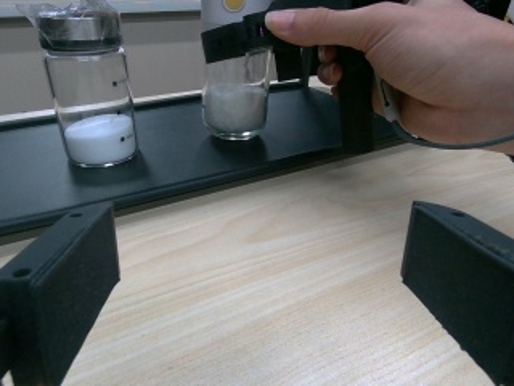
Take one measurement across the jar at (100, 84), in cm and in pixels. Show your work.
Physical span ~ 5.3 cm
Opposite edges: (52, 93), (128, 80)
Span in pixels = sqrt((128 - 52)**2 + (93 - 80)**2) = 77 px
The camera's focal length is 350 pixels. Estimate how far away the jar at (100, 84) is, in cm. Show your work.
Distance = focal length * physical span / span in pixels = 350 * 5.3 / 77 = 24.1 cm
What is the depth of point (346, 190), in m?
0.26
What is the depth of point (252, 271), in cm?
18.6
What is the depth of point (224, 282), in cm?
18.0
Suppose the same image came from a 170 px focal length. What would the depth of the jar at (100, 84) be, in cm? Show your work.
Distance = focal length * physical span / span in pixels = 170 * 5.3 / 77 = 11.7 cm
